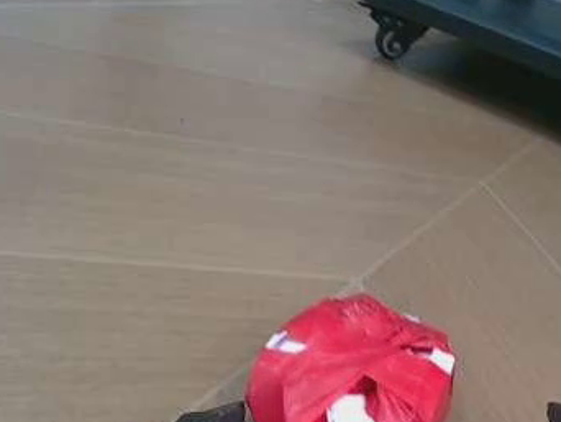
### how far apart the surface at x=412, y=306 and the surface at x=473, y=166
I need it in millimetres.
223 millimetres

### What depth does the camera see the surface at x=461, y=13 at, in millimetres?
615 millimetres

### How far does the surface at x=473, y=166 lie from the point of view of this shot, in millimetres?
491 millimetres

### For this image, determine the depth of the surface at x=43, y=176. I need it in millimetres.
334 millimetres

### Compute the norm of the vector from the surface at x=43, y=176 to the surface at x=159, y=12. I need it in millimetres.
371 millimetres

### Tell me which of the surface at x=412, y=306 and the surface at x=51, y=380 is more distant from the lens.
the surface at x=412, y=306

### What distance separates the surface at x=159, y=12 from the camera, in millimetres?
662 millimetres

